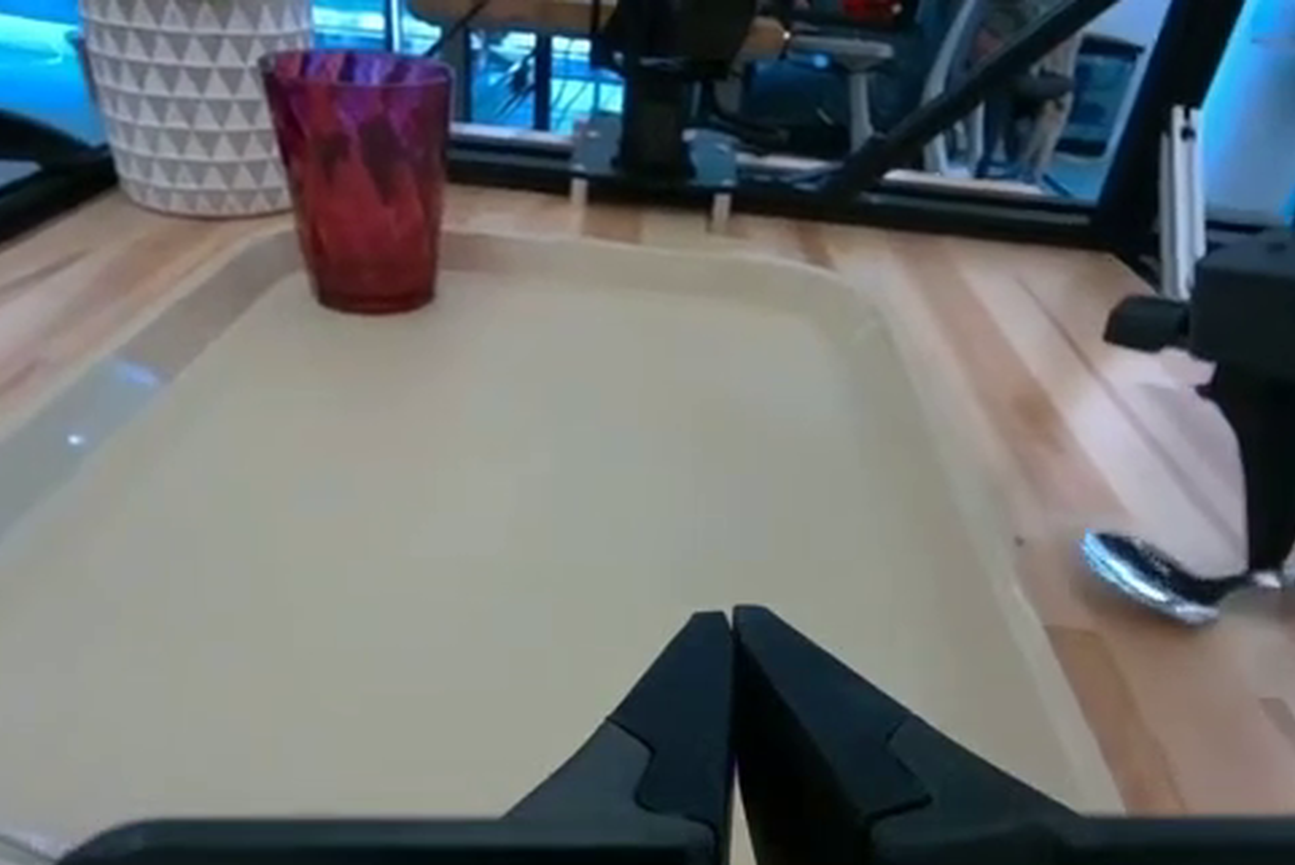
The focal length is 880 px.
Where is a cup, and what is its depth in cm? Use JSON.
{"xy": [359, 103], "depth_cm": 39.2}
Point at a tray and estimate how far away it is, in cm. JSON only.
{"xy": [294, 580], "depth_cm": 28.6}
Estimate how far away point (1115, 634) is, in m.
0.307
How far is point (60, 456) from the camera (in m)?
0.317
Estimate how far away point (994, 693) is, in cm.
27.0
